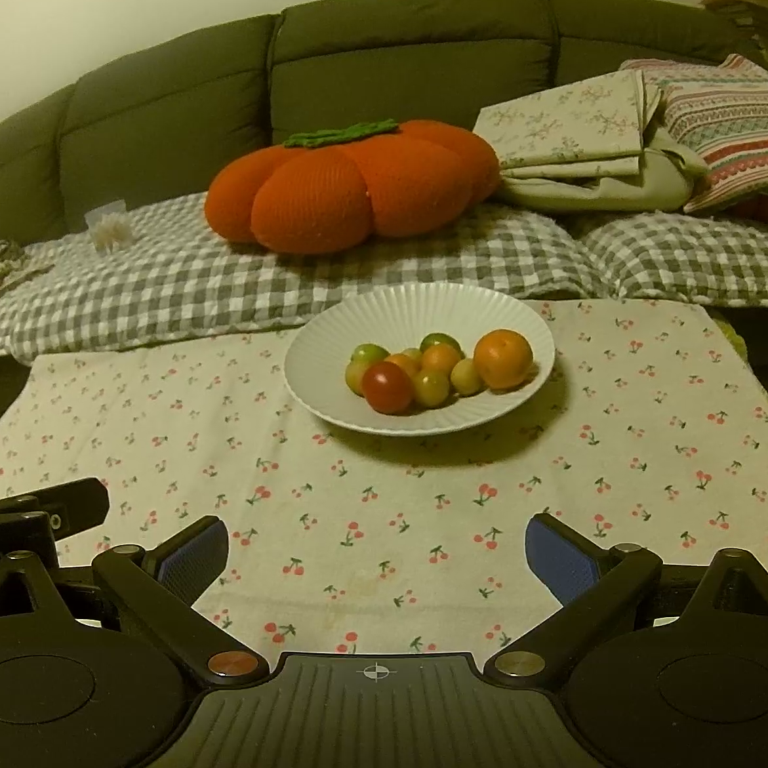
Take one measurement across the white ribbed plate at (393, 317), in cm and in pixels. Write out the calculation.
True span: about 20.8 cm
Opposite edges: (284, 366), (554, 352)
Apparent span = sqrt((554 - 284)^2 + (366 - 352)^2) = 270 px
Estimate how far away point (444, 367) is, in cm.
36.7
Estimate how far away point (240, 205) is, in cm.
48.3
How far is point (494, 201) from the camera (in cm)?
62.9
